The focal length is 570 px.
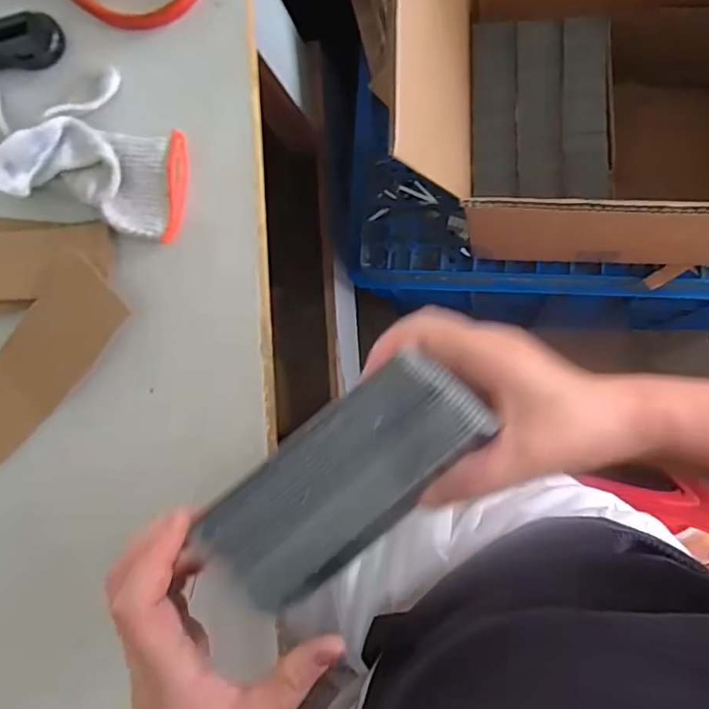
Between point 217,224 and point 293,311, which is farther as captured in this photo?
point 293,311

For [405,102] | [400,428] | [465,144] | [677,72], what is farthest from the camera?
[677,72]

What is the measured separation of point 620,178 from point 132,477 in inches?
25.73

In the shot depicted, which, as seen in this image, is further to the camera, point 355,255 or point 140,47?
point 355,255

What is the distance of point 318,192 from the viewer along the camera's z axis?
83.3cm

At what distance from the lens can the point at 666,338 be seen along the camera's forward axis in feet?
3.349

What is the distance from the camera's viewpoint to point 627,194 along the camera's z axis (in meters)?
0.704

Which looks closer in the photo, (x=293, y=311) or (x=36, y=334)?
(x=36, y=334)

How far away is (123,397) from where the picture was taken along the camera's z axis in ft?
1.293

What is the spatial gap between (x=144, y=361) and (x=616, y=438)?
0.288 meters

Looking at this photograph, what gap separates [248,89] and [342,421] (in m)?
0.245

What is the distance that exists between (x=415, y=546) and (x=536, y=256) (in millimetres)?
368

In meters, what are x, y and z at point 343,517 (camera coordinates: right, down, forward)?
(-0.002, 0.070, 0.258)

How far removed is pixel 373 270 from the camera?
74.2cm

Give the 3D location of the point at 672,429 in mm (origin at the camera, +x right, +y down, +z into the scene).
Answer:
(155, 36, 256)

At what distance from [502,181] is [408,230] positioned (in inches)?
7.66

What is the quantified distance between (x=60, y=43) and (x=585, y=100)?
1.526 ft

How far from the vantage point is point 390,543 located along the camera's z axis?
493 mm

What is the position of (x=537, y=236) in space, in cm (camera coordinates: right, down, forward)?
(21.4, -13.9, 62.2)

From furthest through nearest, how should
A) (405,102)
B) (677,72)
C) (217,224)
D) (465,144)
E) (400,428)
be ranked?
(677,72) → (465,144) → (405,102) → (217,224) → (400,428)

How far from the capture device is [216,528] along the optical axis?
0.278 metres

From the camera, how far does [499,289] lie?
2.350 feet

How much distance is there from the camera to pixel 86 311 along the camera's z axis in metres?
0.406
